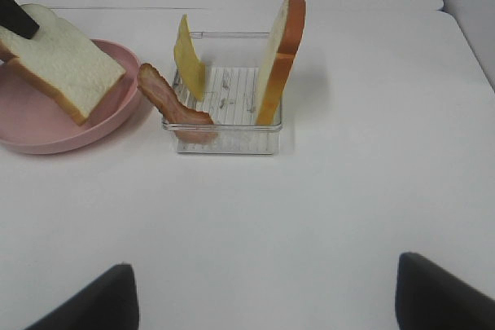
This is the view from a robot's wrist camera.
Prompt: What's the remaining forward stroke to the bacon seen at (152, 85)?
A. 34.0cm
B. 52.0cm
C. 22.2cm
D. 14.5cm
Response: A

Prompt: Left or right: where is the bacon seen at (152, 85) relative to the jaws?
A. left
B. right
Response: A

